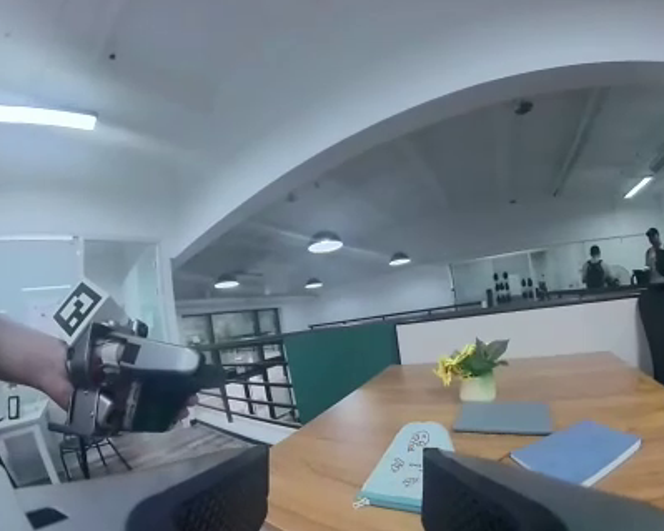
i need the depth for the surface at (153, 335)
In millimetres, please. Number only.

2825

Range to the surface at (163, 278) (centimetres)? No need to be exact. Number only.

289

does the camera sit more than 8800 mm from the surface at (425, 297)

nope

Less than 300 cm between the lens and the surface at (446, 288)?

nope

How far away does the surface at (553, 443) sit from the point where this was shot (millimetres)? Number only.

281

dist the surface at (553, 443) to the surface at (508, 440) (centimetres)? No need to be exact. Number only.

9

